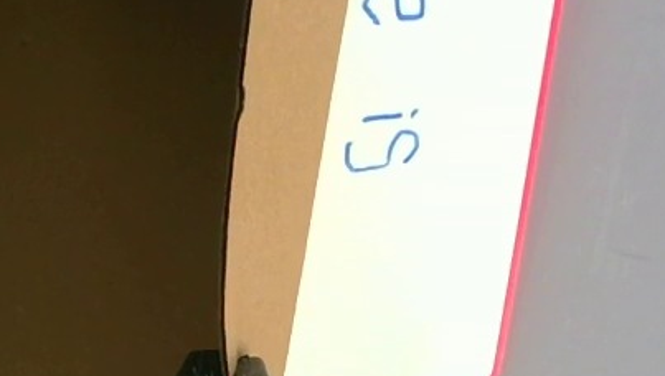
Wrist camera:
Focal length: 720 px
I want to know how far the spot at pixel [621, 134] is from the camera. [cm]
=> 47.6 centimeters
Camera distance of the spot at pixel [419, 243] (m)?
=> 0.454 meters
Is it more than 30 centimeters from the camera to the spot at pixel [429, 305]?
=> Yep
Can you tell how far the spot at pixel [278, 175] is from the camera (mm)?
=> 141 millimeters
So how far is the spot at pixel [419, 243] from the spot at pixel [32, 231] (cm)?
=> 28.8 centimeters
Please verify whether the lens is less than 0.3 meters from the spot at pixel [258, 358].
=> Yep
